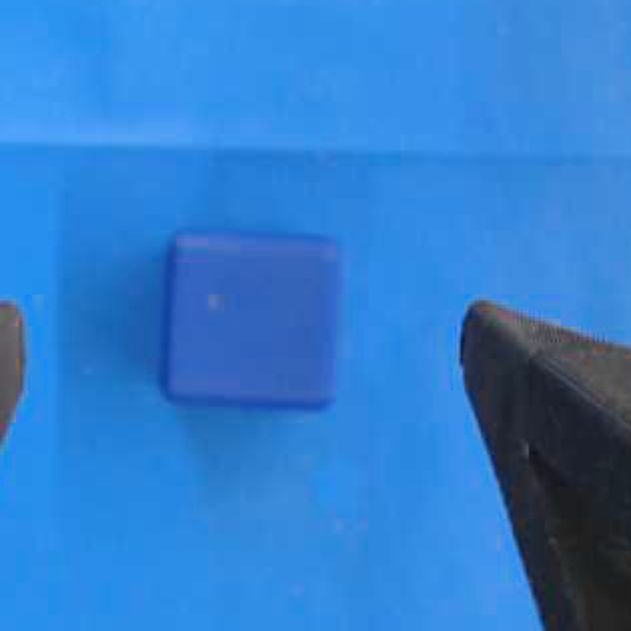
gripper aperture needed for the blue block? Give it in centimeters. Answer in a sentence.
That'd be about 4.0 centimeters.
